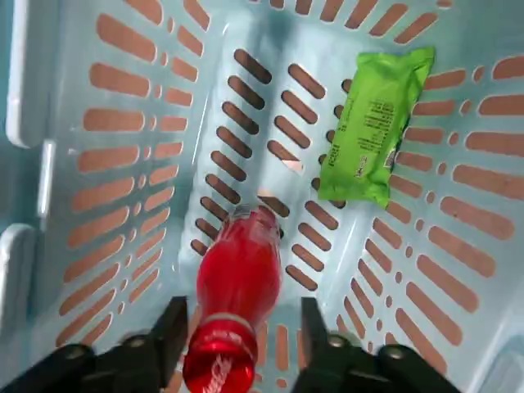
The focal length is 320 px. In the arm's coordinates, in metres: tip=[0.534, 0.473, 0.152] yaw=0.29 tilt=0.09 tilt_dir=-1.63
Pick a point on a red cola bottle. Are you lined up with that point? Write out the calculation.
Red cola bottle: at (238, 286)
Spot straight below the gripper: (245, 308)
Error right in the picture ≈ -0.004 m
Error up in the picture ≈ 0.012 m
Picture right, in the arm's axes = (cos(yaw), sin(yaw)) = (cos(0.29), sin(0.29)) = (0.958, 0.286)
Picture up, in the arm's axes = (-sin(yaw), cos(yaw)) = (-0.286, 0.958)
Move = error right * picture right + error up * picture up = -0.004 * (0.958, 0.286) + 0.012 * (-0.286, 0.958) = (-0.007, 0.010) m
Goal = tip + move = (0.534, 0.473) + (-0.007, 0.010) = (0.527, 0.483) m
Length of the move = sqrt((-0.007)^2 + 0.010^2) = 0.012 m
Lined up (within 0.02 m)? 0.012 < 0.02, so yes
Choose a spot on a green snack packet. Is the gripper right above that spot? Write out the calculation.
Green snack packet: at (372, 126)
Spot straight below the gripper: (245, 308)
Error right in the picture ≈ 0.085 m
Error up in the picture ≈ 0.088 m
Picture right, in the arm's axes = (cos(yaw), sin(yaw)) = (cos(0.29), sin(0.29)) = (0.958, 0.286)
Picture up, in the arm's axes = (-sin(yaw), cos(yaw)) = (-0.286, 0.958)
Move = error right * picture right + error up * picture up = 0.085 * (0.958, 0.286) + 0.088 * (-0.286, 0.958) = (0.056, 0.109) m
Goal = tip + move = (0.534, 0.473) + (0.056, 0.109) = (0.590, 0.582) m
Length of the move = sqrt(0.056^2 + 0.109^2) = 0.123 m
Lined up (within 0.02 m)? 0.123 >= 0.02, so no
